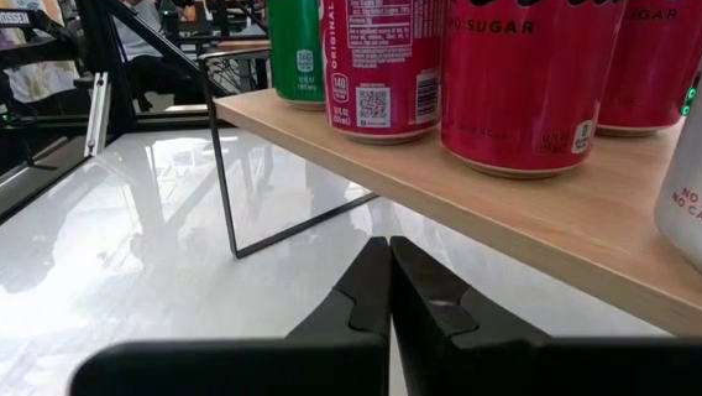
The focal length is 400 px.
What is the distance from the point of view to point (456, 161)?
0.19 metres

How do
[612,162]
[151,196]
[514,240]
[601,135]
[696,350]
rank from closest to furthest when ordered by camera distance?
[696,350] → [514,240] → [612,162] → [601,135] → [151,196]

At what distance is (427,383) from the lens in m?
0.07

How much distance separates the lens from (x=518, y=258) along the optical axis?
140 millimetres

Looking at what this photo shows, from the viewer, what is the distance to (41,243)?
1.286ft

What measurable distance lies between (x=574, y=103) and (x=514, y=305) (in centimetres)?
20.2

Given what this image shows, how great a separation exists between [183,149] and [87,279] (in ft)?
1.00

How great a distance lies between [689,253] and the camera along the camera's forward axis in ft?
0.38

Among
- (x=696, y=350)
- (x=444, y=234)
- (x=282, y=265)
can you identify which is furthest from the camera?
(x=444, y=234)

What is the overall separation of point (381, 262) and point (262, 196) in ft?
1.30

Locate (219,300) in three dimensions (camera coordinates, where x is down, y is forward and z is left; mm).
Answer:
(81, 320, 105)

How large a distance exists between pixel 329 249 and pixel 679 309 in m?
0.29

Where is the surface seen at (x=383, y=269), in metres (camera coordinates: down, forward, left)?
(0.015, 0.083, -0.007)

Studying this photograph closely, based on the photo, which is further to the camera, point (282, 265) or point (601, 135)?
point (282, 265)

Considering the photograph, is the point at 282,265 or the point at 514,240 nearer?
the point at 514,240

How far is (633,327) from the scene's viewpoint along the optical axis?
286 mm

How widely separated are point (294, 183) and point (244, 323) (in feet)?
0.75

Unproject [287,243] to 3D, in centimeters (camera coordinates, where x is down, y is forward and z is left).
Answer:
(4.3, 38.7, 6.1)

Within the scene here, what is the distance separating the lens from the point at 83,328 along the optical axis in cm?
29.6

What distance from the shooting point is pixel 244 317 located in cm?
30.2

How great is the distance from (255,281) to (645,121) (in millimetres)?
291

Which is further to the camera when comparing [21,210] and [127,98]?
[127,98]

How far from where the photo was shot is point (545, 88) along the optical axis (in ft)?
0.47
